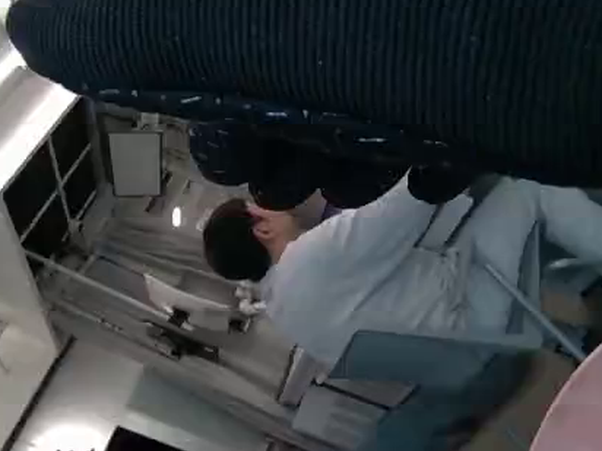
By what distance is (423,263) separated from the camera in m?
1.371

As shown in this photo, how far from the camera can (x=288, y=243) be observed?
1497mm

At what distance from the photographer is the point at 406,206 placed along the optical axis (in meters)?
1.264

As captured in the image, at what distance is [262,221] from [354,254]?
0.316 meters

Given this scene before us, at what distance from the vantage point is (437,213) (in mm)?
1427

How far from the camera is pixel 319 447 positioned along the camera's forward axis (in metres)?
3.871

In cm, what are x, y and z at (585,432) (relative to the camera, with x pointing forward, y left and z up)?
(29.6, -14.4, -10.5)

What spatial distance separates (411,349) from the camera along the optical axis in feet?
4.281

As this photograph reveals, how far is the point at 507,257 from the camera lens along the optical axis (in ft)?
4.501

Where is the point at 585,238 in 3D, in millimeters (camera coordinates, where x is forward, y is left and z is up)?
(1424, -678, -33)

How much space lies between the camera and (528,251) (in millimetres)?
1407

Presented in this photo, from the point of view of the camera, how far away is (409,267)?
1351mm

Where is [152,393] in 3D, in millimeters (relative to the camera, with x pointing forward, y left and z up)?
(4241, 1098, -1244)
